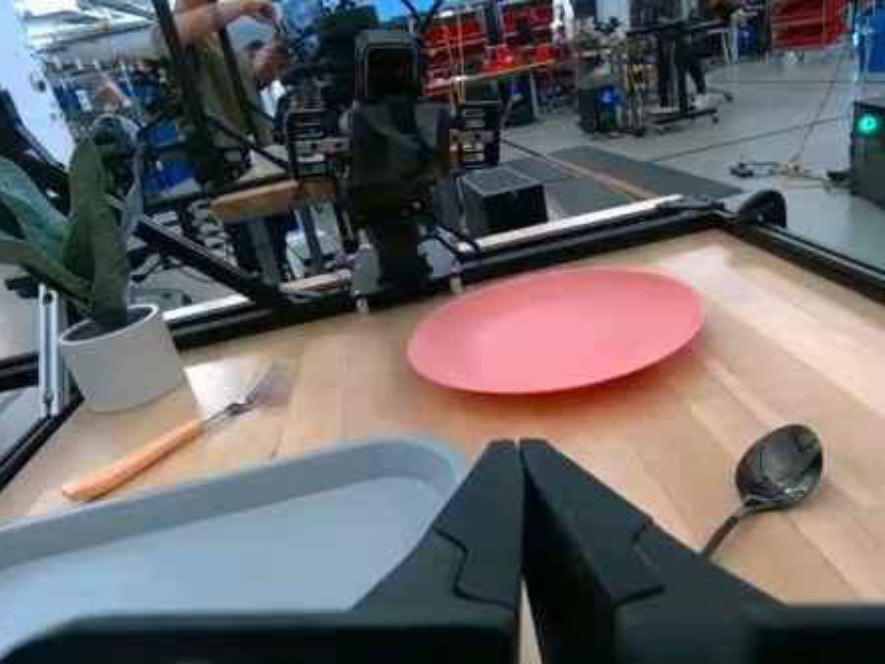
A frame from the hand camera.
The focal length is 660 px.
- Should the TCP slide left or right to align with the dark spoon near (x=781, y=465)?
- Right!
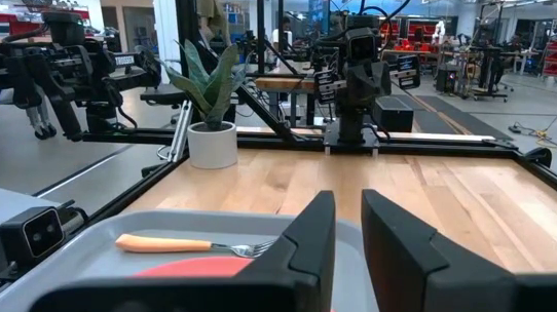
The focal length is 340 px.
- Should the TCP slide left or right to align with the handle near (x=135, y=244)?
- Left!
